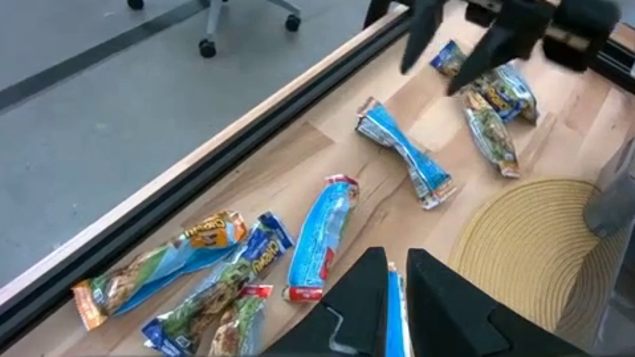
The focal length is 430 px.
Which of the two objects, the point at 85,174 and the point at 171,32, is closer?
the point at 85,174

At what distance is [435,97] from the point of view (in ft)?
1.704

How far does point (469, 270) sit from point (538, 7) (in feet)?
0.755

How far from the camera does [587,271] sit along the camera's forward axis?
0.378m

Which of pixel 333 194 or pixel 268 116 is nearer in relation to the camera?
pixel 333 194

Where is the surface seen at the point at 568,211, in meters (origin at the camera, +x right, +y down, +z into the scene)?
(0.275, 0.036, 0.445)

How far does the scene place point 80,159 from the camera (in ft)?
4.531

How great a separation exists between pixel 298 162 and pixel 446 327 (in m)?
0.372

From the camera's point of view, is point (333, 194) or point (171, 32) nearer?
point (333, 194)

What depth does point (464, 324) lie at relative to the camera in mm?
64

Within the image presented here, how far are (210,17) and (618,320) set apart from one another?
1.672 metres

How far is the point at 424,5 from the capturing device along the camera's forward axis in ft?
1.036

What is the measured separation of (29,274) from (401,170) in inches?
13.08

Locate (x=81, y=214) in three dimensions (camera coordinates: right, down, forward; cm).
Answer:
(-66.7, 10.3, 127.8)

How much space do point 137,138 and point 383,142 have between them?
3.936 ft

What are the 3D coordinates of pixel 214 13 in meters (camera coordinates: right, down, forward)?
(-0.393, -0.631, 1.709)

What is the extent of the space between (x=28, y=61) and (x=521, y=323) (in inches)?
73.93

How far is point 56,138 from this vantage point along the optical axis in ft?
4.644

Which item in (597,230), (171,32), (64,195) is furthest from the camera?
(171,32)

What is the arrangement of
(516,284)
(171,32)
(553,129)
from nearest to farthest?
(516,284) < (553,129) < (171,32)

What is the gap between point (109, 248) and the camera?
0.347 m

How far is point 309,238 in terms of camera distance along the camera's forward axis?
0.365 metres

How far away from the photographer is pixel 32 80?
1536 millimetres
